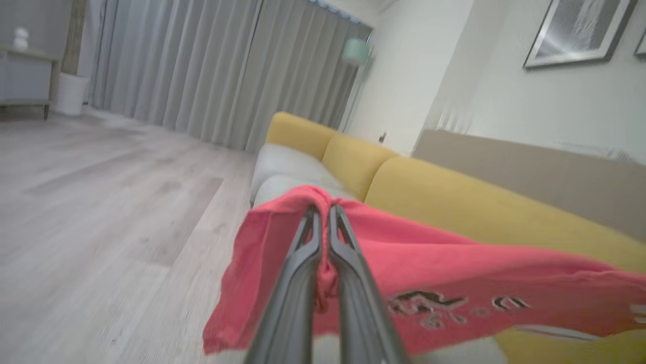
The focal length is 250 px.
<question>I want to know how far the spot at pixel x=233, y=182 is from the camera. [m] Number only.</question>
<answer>2.023</answer>
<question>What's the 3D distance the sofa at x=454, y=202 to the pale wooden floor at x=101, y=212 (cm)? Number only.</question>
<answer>146.8</answer>
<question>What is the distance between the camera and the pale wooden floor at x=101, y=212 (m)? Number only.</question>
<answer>1.060</answer>
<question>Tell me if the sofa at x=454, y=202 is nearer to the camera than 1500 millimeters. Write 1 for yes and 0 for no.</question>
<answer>1</answer>
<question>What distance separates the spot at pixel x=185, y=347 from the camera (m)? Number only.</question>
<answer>0.656</answer>
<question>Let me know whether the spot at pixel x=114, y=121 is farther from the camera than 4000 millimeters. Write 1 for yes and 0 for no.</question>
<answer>0</answer>
